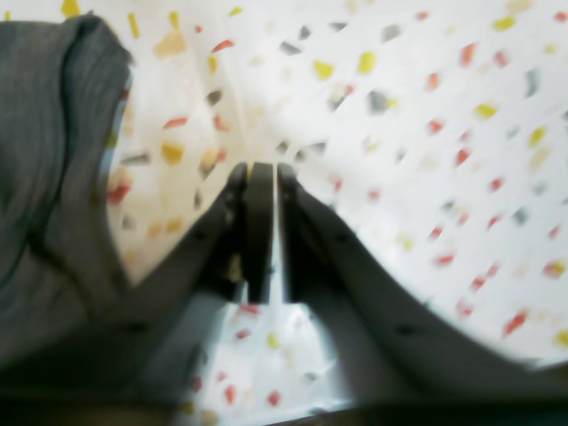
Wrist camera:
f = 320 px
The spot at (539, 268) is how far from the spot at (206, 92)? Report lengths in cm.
It's about 22.4 cm.

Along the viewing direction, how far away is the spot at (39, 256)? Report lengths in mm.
Its depth is about 177 mm.

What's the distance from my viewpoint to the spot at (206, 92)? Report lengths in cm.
18.0 cm, roughly.

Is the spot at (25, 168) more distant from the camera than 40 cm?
Nope.

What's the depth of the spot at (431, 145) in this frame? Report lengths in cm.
Estimated at 19.0 cm.

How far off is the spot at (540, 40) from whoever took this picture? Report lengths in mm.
189 mm from the camera.

